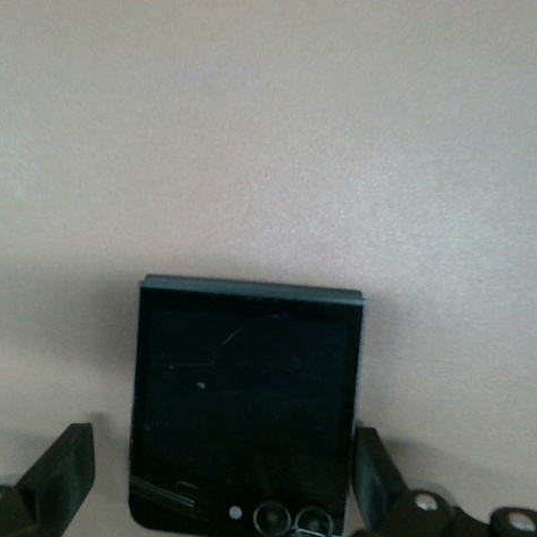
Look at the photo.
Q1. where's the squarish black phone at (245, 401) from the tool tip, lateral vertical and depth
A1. Right: 0.7 centimeters, up: 2.4 centimeters and back: 2.5 centimeters

